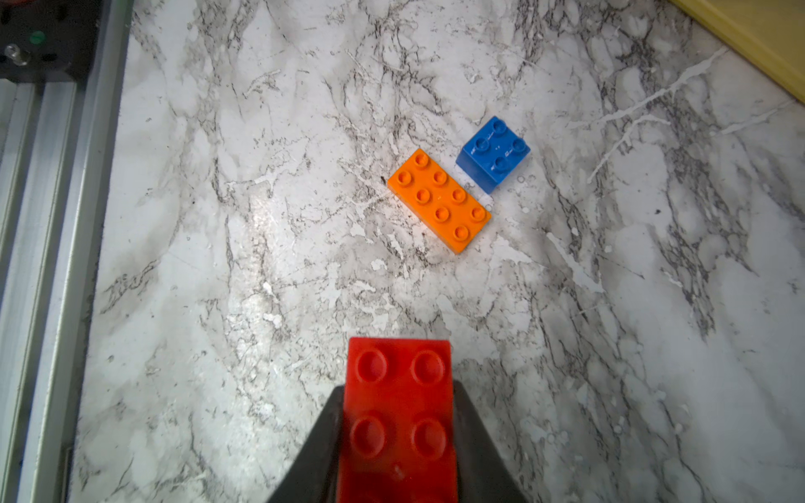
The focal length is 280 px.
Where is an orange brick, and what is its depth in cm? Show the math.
Location: (437, 200)
Endpoints: (402, 165), (474, 235)
Span in pixels = sqrt((474 - 402)^2 + (235 - 165)^2) = 100 px
Real span ≈ 6.2 cm
Depth = focal length * real span / span in pixels = 280 * 6.2 / 100 = 17.4 cm
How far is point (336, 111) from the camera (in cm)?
19.8
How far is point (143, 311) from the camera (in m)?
0.171
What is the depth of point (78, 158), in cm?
18.7
